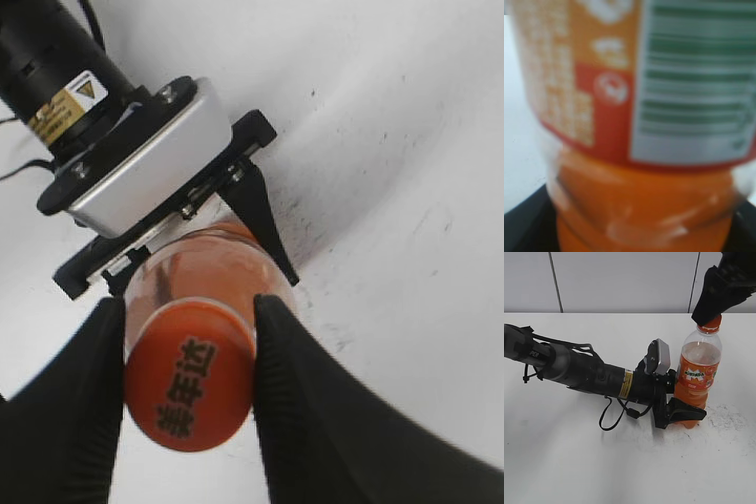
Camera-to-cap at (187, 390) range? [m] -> Close to 0.100 m.
